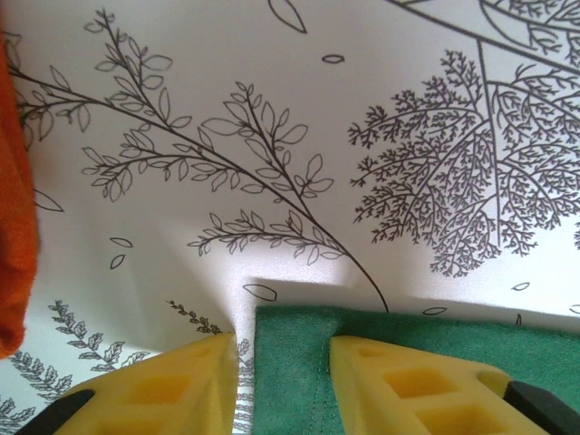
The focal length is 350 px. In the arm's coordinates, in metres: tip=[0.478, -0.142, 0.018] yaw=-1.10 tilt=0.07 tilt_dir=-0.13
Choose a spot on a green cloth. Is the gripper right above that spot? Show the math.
Green cloth: pixel (294, 394)
Going straight down, the gripper lands at: (299, 347)
Offset right in the image ≈ -0.001 m
Offset up in the image ≈ -0.016 m
Image right, in the arm's axes = (cos(yaw), sin(yaw)) = (cos(-1.10), sin(-1.10)) = (0.454, -0.891)
Image up, in the arm's axes = (-sin(yaw), cos(yaw)) = (0.891, 0.454)
Move = offset right × image right + offset up × image up = -0.001 × (0.454, -0.891) + (-0.016) × (0.891, 0.454) = (-0.015, -0.006) m
Target = tip + move = (0.478, -0.142) + (-0.015, -0.006) = (0.463, -0.148) m
Length of the move = √((-0.015)² + (-0.006)²) = 0.016 m
Lined up (within 0.02 m)? 0.016 < 0.02, so yes
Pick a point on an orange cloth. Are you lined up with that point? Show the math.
Orange cloth: pixel (19, 233)
Going straight down, the gripper lands at: (299, 347)
Offset right in the image ≈ -0.057 m
Offset up in the image ≈ 0.038 m
Image right, in the arm's axes = (cos(yaw), sin(yaw)) = (cos(-1.10), sin(-1.10)) = (0.454, -0.891)
Image up, in the arm's axes = (-sin(yaw), cos(yaw)) = (0.891, 0.454)
Move = offset right × image right + offset up × image up = -0.057 × (0.454, -0.891) + 0.038 × (0.891, 0.454) = (0.008, 0.068) m
Target = tip + move = (0.478, -0.142) + (0.008, 0.068) = (0.486, -0.074) m
Length of the move = √(0.008² + 0.068²) = 0.068 m
Lined up (within 0.02 m)? 0.068 ≥ 0.02, so no
